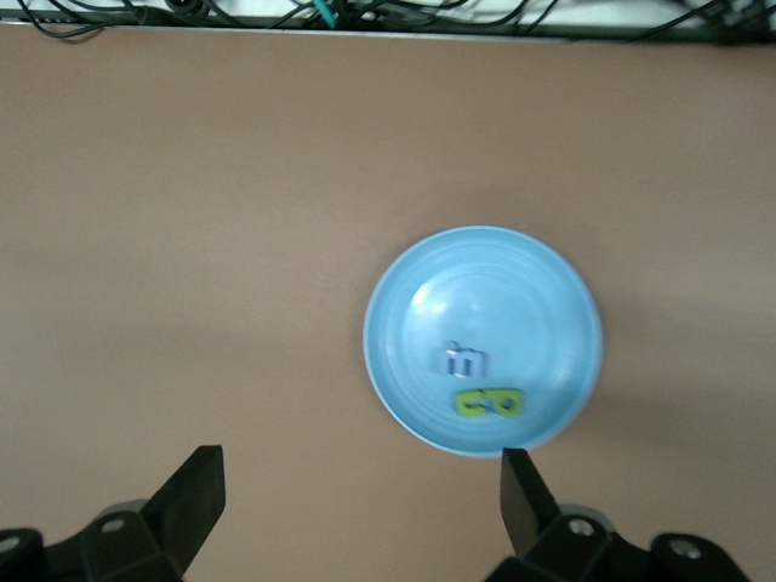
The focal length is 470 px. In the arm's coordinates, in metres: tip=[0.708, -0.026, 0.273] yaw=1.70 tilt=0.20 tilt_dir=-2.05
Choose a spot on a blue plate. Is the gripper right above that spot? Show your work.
Blue plate: pixel (483, 340)
Spot straight below the gripper: (431, 370)
Offset right in the picture ≈ 0.048 m
Offset up in the picture ≈ 0.028 m
Picture right, in the arm's axes = (cos(yaw), sin(yaw)) = (cos(1.70), sin(1.70)) = (-0.129, 0.992)
Picture up, in the arm's axes = (-sin(yaw), cos(yaw)) = (-0.992, -0.129)
Move = offset right × picture right + offset up × picture up = 0.048 × (-0.129, 0.992) + 0.028 × (-0.992, -0.129) = (-0.034, 0.044) m
Target = tip + move = (0.708, -0.026) + (-0.034, 0.044) = (0.674, 0.018) m
Distance to move = √((-0.034)² + 0.044²) = 0.056 m
Lined up (within 0.02 m)? 0.056 ≥ 0.02, so no
